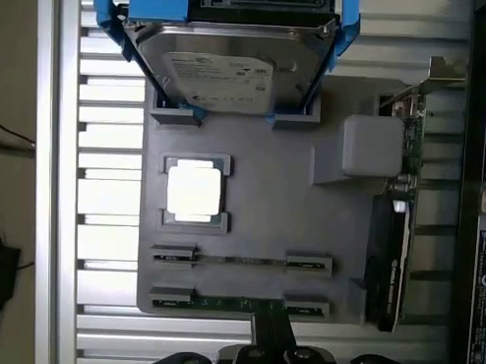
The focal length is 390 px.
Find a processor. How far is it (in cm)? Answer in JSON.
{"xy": [195, 190], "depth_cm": 31.0}
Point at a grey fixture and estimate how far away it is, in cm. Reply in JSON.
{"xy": [251, 220], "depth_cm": 32.4}
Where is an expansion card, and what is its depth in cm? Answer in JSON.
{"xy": [397, 260], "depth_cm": 25.0}
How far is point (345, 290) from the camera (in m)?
0.324
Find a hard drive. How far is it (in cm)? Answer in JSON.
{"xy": [221, 78], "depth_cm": 23.2}
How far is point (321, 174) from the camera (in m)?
0.284
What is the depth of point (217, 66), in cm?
21.5
